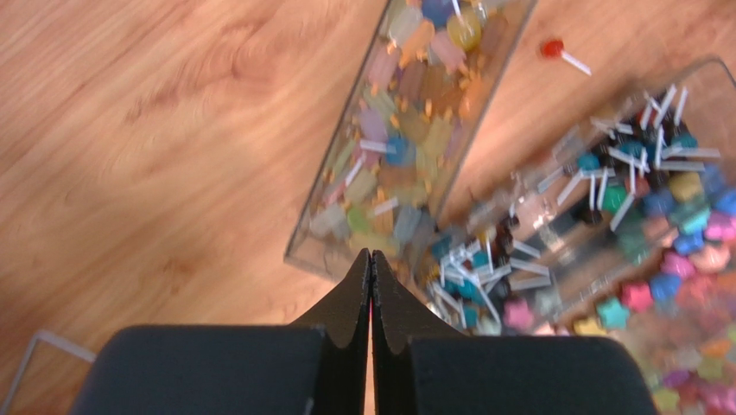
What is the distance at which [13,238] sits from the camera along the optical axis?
293 millimetres

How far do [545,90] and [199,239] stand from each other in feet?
0.957

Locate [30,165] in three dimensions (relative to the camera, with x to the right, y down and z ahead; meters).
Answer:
(-0.265, -0.035, 0.284)

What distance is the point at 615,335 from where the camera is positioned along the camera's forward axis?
11.84 inches

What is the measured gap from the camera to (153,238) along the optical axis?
29.5 centimetres

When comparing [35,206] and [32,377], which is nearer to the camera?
[35,206]

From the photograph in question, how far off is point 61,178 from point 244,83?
0.531 feet

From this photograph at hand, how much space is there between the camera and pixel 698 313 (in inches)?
11.85

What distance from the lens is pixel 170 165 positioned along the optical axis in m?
0.286

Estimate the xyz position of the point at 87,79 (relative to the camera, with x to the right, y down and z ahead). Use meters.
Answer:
(-0.213, -0.098, 0.275)

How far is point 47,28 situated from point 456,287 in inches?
14.01

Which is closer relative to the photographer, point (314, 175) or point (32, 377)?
point (314, 175)

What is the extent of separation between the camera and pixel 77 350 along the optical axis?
0.308m

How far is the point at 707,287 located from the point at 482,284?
18.1cm

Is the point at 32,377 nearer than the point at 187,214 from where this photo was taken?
No

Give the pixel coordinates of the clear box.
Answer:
(415, 130)

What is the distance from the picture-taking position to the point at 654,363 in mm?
314

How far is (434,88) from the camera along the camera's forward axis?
0.906 feet
